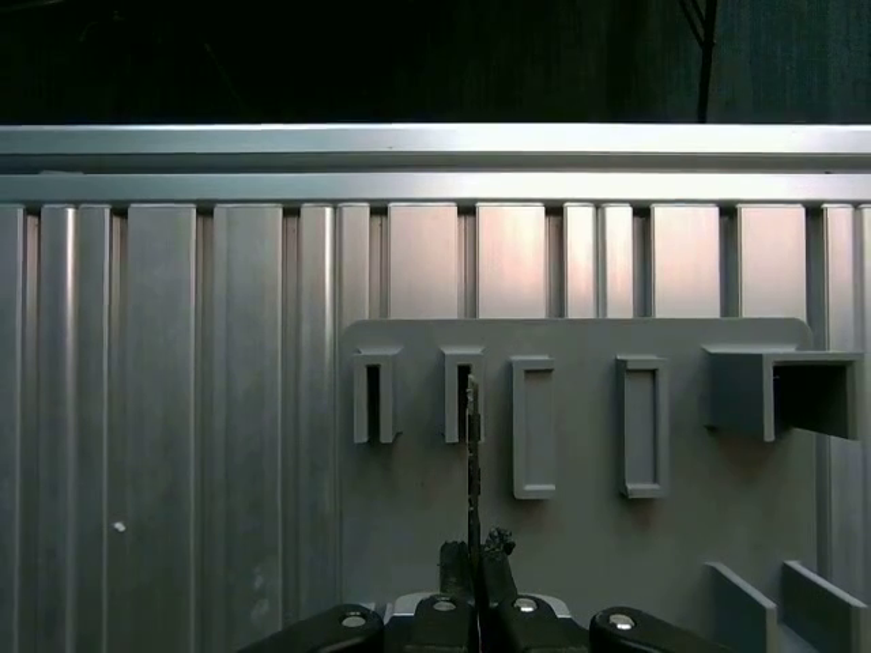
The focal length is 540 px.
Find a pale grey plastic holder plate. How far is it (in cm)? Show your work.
Position in the image: (613, 482)
Endpoints: (340, 475), (814, 475)
Apparent span = 814 - 340 = 474 px
True span ~ 20.8 cm
Distance from the camera = focal length * true span / apparent span = 540 * 20.8 / 474 = 23.7 cm
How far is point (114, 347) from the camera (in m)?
0.239
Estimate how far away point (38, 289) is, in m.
0.240
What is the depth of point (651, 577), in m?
0.233
